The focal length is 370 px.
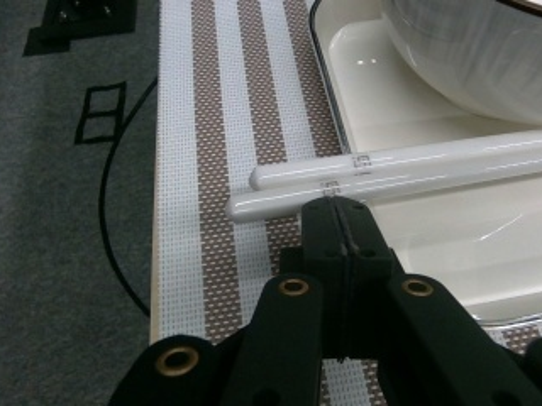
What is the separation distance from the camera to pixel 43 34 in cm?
120.1

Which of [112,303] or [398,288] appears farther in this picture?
[112,303]

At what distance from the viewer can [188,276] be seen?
0.413 ft

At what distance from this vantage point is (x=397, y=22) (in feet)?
0.38

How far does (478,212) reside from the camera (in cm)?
12.5

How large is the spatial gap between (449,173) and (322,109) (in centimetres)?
6.3

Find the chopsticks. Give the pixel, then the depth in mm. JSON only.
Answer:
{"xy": [466, 159], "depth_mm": 108}

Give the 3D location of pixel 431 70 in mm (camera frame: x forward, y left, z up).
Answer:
(112, -50, 42)

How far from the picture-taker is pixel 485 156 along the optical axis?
108 mm

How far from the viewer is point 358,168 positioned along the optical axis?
109 millimetres

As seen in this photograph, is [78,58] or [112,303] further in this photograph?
[78,58]

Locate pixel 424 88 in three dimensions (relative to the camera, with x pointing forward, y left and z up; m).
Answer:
(0.151, -0.065, 0.048)

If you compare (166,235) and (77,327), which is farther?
(77,327)

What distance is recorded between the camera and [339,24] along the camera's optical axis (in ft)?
0.55

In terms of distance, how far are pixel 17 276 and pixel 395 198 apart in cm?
96.6

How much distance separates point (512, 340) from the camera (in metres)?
0.11

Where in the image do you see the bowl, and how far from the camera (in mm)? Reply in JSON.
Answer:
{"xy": [517, 68], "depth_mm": 89}

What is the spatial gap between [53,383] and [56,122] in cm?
66.2

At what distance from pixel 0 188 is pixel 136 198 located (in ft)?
1.17
